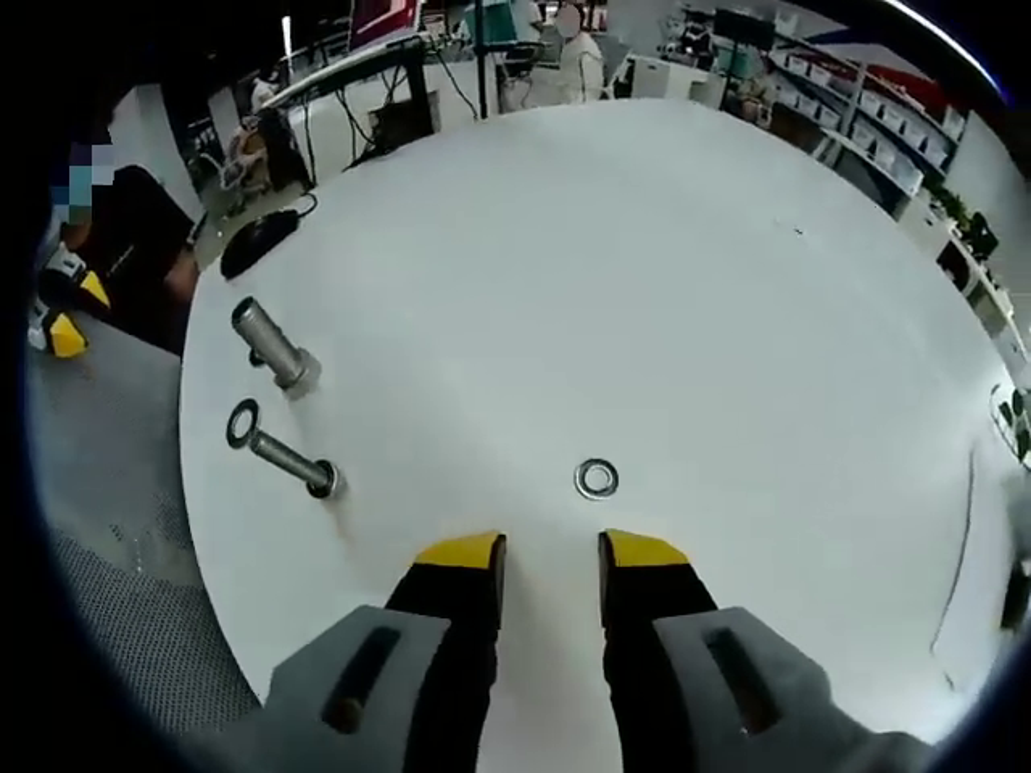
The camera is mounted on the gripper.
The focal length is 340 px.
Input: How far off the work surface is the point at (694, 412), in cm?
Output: 0.0
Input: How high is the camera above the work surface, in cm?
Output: 14.5
